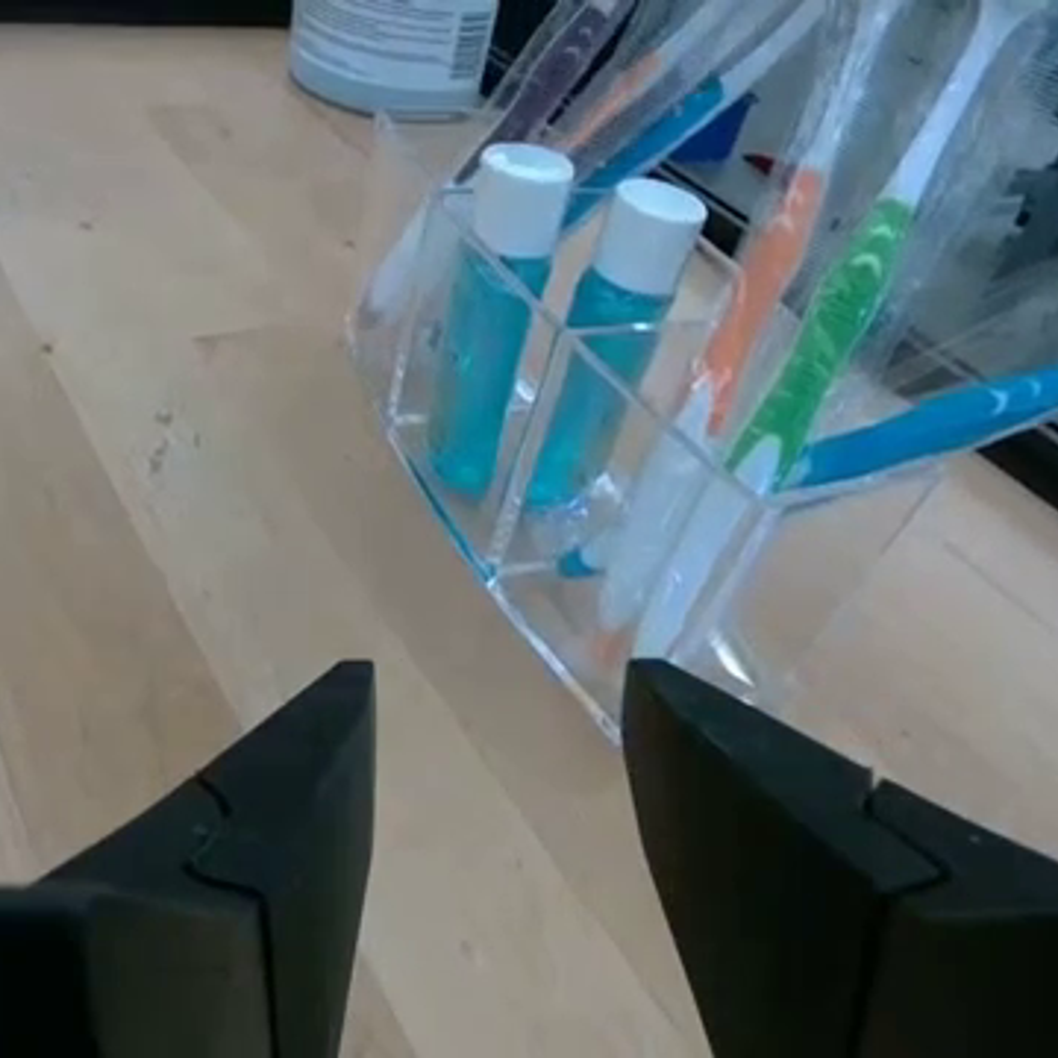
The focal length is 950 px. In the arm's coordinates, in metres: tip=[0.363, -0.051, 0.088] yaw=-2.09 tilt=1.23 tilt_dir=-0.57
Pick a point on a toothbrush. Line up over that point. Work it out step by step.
Toothbrush: pixel (968, 415)
Going straight down, the gripper lands at: (396, 1028)
Offset right in the image ≈ 0.100 m
Offset up in the image ≈ 0.081 m
Image right, in the arm's axes = (cos(yaw), sin(yaw)) = (cos(-2.09), sin(-2.09)) = (-0.496, -0.868)
Image up, in the arm's axes = (-sin(yaw), cos(yaw)) = (0.868, -0.496)
Move = offset right × image right + offset up × image up = 0.100 × (-0.496, -0.868) + 0.081 × (0.868, -0.496) = (0.021, -0.127) m
New position = tip + move = (0.363, -0.051) + (0.021, -0.127) = (0.384, -0.178) m
Distance to move = √(0.021² + (-0.127)²) = 0.129 m
Lined up before the move (within 0.02 m)? 0.129 ≥ 0.02, so no
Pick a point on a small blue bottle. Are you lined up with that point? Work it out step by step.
Small blue bottle: pixel (524, 180)
Going straight down, the gripper lands at: (396, 1028)
Offset right in the image ≈ 0.016 m
Offset up in the image ≈ 0.147 m
Image right, in the arm's axes = (cos(yaw), sin(yaw)) = (cos(-2.09), sin(-2.09)) = (-0.496, -0.868)
Image up, in the arm's axes = (-sin(yaw), cos(yaw)) = (0.868, -0.496)
Move = offset right × image right + offset up × image up = 0.016 × (-0.496, -0.868) + 0.147 × (0.868, -0.496) = (0.120, -0.087) m
New position = tip + move = (0.363, -0.051) + (0.120, -0.087) = (0.483, -0.138) m
Distance to move = √(0.120² + (-0.087)²) = 0.148 m
Lined up (within 0.02 m)? 0.148 ≥ 0.02, so no
